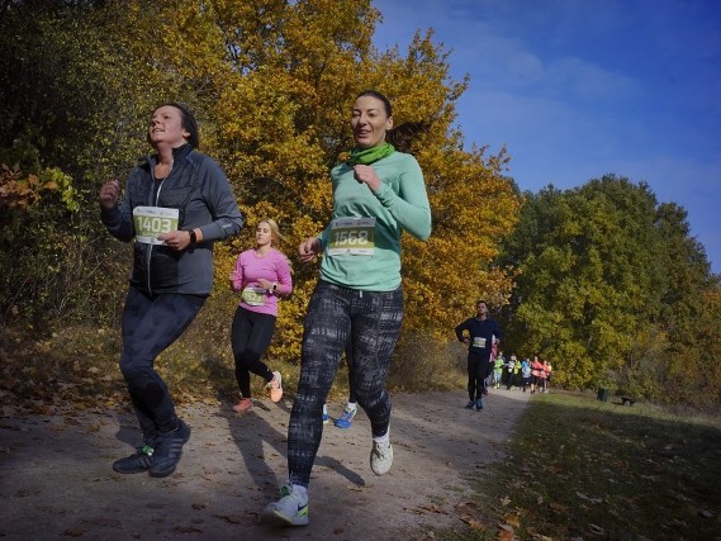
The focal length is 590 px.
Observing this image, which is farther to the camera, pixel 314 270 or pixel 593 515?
pixel 314 270

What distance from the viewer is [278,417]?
7372 millimetres

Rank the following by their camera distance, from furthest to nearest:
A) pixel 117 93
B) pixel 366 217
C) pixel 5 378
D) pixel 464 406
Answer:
pixel 464 406
pixel 117 93
pixel 5 378
pixel 366 217

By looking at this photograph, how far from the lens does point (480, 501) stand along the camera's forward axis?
4.55 meters

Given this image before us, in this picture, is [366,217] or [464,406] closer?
[366,217]

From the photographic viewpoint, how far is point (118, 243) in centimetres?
1100

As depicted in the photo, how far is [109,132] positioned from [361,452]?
772 centimetres

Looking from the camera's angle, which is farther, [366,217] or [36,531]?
[366,217]

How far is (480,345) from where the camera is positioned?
40.7 feet

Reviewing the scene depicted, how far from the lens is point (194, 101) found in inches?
566

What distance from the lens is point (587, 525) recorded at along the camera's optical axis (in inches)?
173

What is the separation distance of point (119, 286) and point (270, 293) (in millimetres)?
5072

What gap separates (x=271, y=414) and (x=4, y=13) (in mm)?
10160

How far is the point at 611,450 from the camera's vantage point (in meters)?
9.04

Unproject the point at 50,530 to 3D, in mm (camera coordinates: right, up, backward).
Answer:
(-1420, -1189, -2726)

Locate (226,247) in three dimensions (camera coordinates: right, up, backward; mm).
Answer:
(-3317, 564, -14611)

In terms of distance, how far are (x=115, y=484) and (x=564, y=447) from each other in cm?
705

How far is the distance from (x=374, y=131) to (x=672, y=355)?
48.4 meters

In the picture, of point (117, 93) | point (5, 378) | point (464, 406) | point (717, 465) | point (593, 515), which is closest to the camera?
point (593, 515)

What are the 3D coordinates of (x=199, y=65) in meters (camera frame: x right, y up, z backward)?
(-4.17, 5.33, -15.36)

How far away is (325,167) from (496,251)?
5.89m

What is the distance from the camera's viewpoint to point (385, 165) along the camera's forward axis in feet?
11.7

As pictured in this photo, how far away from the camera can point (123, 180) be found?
36.4 ft
